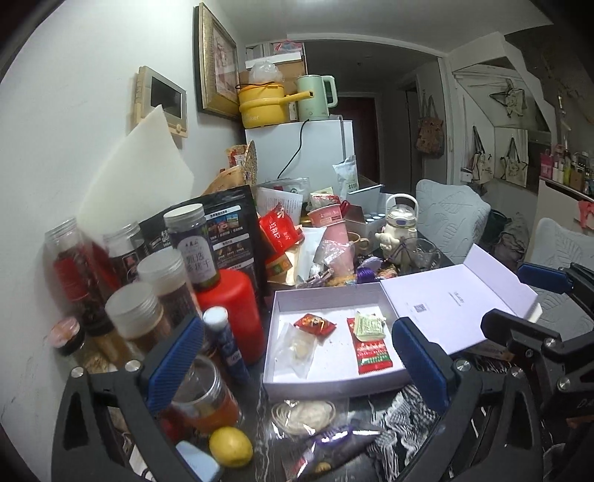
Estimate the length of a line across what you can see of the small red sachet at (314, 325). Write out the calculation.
Actual size ≈ 6.5 cm
Opposite edges: (299, 319), (332, 332)
Size in pixels = √((332 − 299)² + (332 − 319)²) = 35 px
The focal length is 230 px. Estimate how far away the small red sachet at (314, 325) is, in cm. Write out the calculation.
Distance = focal length × actual size / size in pixels = 230 × 6.5 / 35 = 42.7 cm
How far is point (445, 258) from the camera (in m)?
0.619
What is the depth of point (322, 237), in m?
0.519
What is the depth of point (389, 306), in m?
0.389
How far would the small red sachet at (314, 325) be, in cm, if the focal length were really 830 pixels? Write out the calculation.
Distance = focal length × actual size / size in pixels = 830 × 6.5 / 35 = 154.1 cm
